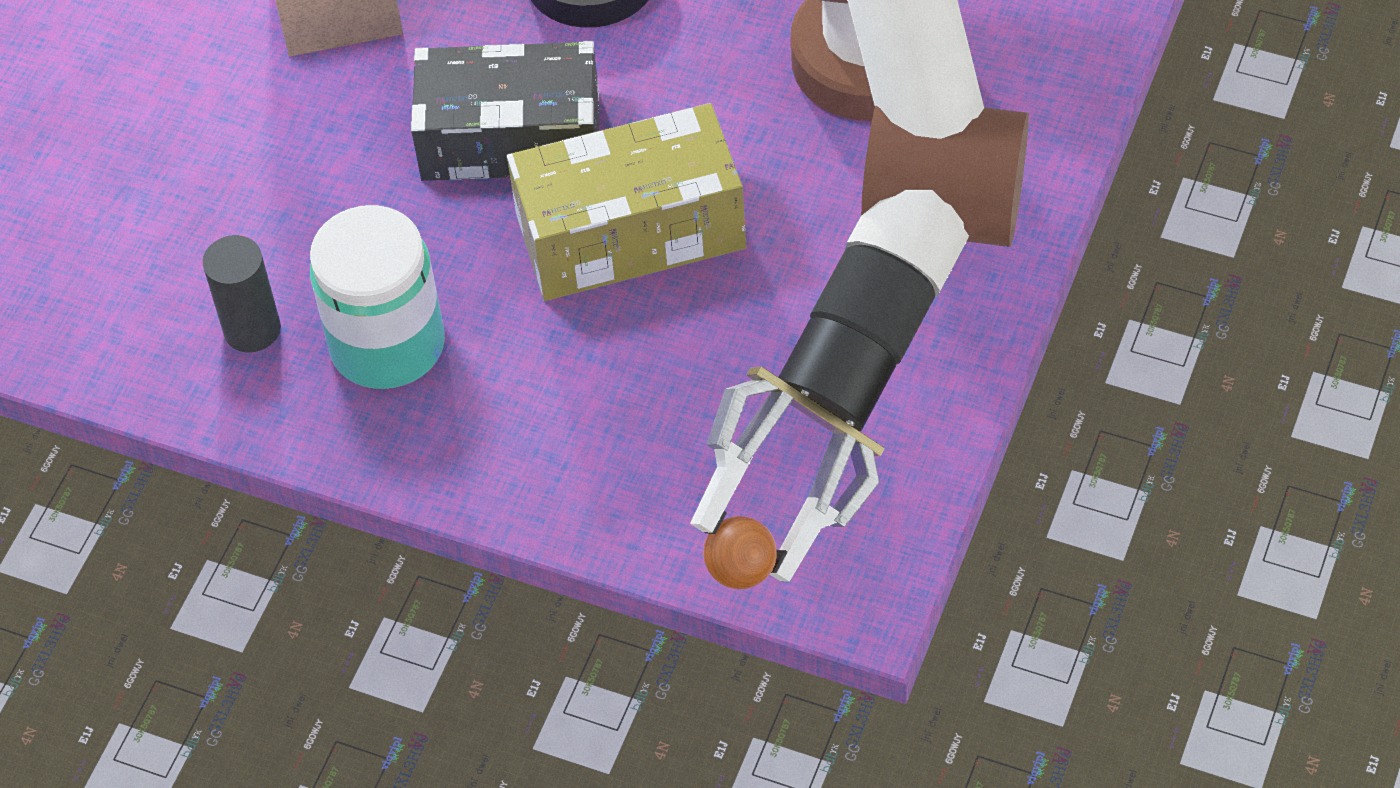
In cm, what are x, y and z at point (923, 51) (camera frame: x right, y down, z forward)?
(13.1, -20.0, 187.4)

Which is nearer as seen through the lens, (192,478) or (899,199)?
(899,199)

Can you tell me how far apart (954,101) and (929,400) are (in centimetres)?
24.6

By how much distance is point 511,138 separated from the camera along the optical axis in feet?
7.004

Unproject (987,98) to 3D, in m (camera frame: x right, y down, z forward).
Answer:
(0.196, -0.202, 2.190)

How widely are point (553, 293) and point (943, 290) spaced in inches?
10.09

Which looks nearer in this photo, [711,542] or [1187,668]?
[711,542]

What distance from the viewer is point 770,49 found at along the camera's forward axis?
2222 mm

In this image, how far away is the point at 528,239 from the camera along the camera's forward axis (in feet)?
6.895

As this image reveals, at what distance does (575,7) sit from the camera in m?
2.224

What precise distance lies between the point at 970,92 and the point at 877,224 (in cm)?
9.6

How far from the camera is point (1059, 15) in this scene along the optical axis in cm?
222.7

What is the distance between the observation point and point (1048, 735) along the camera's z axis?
2814 mm

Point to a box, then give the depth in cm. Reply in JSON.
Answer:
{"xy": [628, 201], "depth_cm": 206.8}

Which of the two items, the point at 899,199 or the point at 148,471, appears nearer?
the point at 899,199

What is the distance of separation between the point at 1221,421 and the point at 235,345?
1.188 metres

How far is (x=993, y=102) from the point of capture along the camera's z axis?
2.187m

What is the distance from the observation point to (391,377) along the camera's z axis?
2064mm

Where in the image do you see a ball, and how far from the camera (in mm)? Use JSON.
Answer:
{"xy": [740, 553], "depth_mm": 1844}
